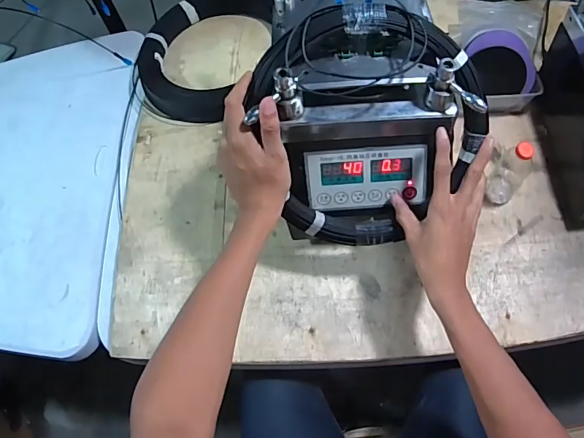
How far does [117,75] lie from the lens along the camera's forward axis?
0.909 m

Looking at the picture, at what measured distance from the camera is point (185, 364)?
381mm

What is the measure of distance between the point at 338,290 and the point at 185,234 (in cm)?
26.3

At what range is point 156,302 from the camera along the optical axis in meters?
0.681

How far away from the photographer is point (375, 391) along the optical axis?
1.190 m

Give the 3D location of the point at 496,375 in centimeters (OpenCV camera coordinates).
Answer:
(21.3, 16.8, 41.8)

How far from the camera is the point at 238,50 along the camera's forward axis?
85.3cm

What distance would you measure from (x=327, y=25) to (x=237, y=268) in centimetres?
27.3

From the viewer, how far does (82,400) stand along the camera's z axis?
1346 millimetres

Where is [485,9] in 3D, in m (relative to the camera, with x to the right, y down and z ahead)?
(0.309, -0.336, 0.619)

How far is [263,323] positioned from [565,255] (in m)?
0.489

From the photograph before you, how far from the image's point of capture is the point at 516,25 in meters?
0.648

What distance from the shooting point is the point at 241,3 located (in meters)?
0.875

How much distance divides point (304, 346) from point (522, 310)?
1.099 ft

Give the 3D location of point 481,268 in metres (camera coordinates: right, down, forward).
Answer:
(0.289, 0.079, 0.641)

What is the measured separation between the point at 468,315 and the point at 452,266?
59mm

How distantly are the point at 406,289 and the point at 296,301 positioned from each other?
0.164 m

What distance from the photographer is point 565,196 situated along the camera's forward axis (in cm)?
64.7
